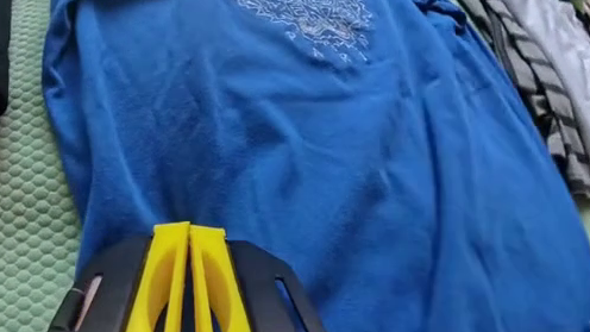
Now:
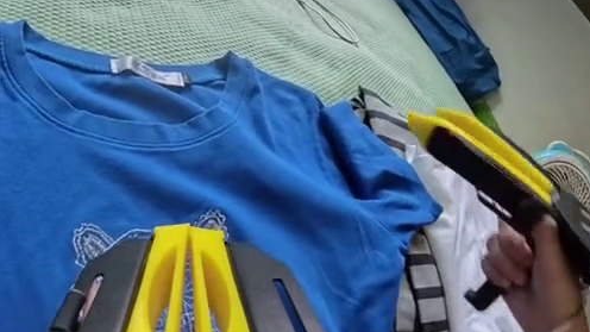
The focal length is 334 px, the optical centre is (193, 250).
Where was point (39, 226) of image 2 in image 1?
out of view
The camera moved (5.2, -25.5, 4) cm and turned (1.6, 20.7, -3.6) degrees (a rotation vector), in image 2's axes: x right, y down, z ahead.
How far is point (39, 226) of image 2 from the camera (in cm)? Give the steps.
In image 1: out of view, so can't triangulate
Estimated depth ≈ 22.0 cm
